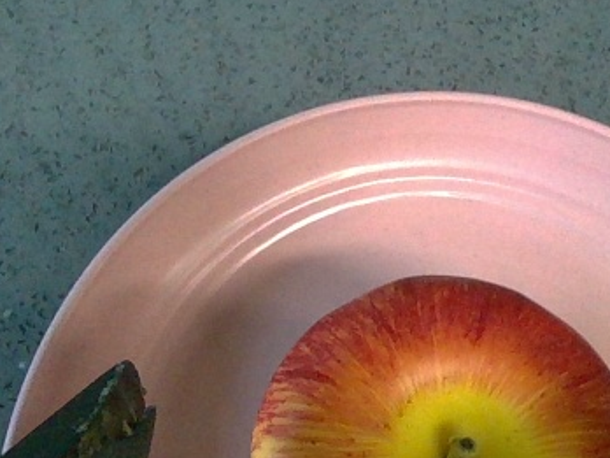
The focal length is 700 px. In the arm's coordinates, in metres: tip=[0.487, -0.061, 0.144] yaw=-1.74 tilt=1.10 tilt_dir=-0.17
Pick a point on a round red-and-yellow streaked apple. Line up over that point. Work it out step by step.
Round red-and-yellow streaked apple: pixel (446, 455)
Going straight down, the gripper lands at: (414, 406)
Gap right in the picture ≈ 0.004 m
Gap up in the picture ≈ -0.007 m
Picture right, in the arm's axes = (cos(yaw), sin(yaw)) = (cos(-1.74), sin(-1.74)) = (-0.168, -0.986)
Picture up, in the arm's axes = (-sin(yaw), cos(yaw)) = (0.986, -0.168)
Move = gap right * picture right + gap up * picture up = 0.004 * (-0.168, -0.986) + (-0.007) * (0.986, -0.168) = (-0.008, -0.003) m
New position = tip + move = (0.487, -0.061) + (-0.008, -0.003) = (0.479, -0.064) m
Distance to move = sqrt((-0.008)^2 + (-0.003)^2) = 0.009 m
Lined up already (within 0.02 m)? 0.009 < 0.02, so yes
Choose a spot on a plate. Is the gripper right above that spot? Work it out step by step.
Plate: pixel (346, 197)
Going straight down, the gripper lands at: (414, 406)
Gap right in the picture ≈ -0.013 m
Gap up in the picture ≈ 0.076 m
Picture right, in the arm's axes = (cos(yaw), sin(yaw)) = (cos(-1.74), sin(-1.74)) = (-0.168, -0.986)
Picture up, in the arm's axes = (-sin(yaw), cos(yaw)) = (0.986, -0.168)
Move = gap right * picture right + gap up * picture up = -0.013 * (-0.168, -0.986) + 0.076 * (0.986, -0.168) = (0.077, 0.000) m
New position = tip + move = (0.487, -0.061) + (0.077, 0.000) = (0.564, -0.061) m
Distance to move = sqrt(0.077^2 + 0.000^2) = 0.077 m
Lined up (within 0.02 m)? 0.077 >= 0.02, so no
